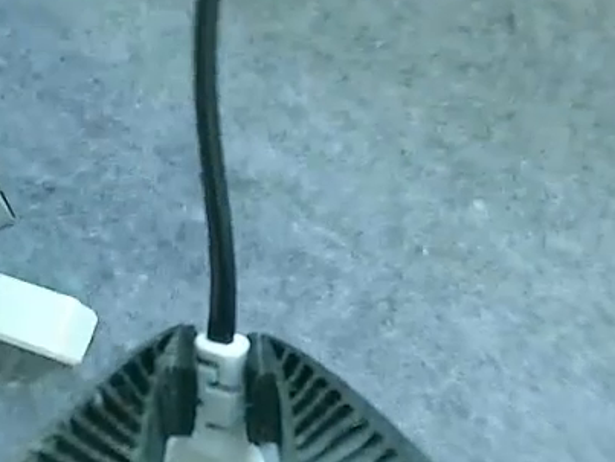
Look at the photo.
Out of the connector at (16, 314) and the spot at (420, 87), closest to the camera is the connector at (16, 314).
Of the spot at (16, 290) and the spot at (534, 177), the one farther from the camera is the spot at (534, 177).
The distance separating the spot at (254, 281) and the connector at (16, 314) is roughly 8.7 centimetres.
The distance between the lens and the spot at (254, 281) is 26.5 centimetres.
